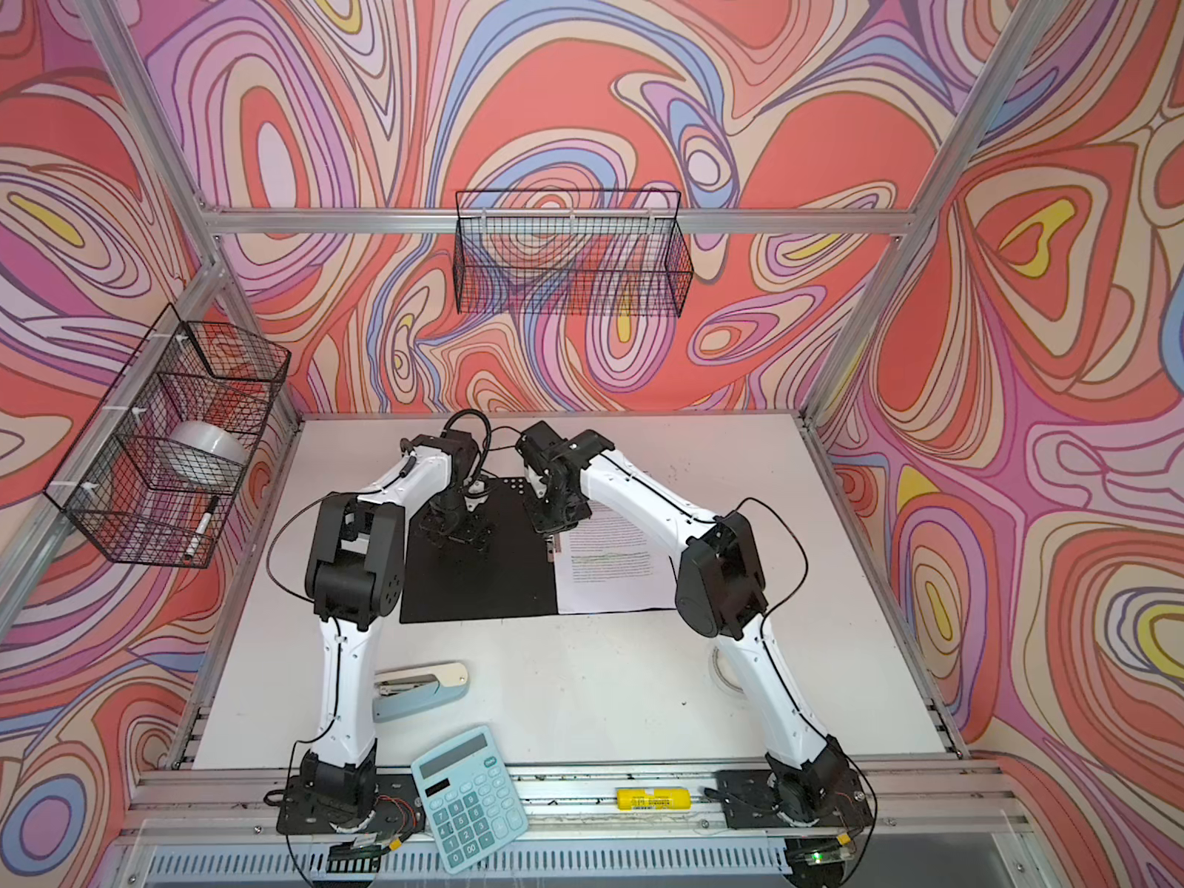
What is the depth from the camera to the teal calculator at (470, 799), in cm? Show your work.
Actual size ≈ 11.7 cm
Opposite edges: (428, 815), (512, 783)
Size in pixels = √((512 − 428)² + (815 − 783)²) = 90 px
Focal length ≈ 540 px
Distance from the camera = focal length × actual size ÷ size in pixels = 540 × 11.7 ÷ 90 = 70.2 cm
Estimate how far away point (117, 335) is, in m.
0.742
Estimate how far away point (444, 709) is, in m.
0.823
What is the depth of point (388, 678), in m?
0.829
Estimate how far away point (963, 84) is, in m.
0.800
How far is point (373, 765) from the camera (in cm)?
67.4
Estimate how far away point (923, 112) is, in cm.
82.8
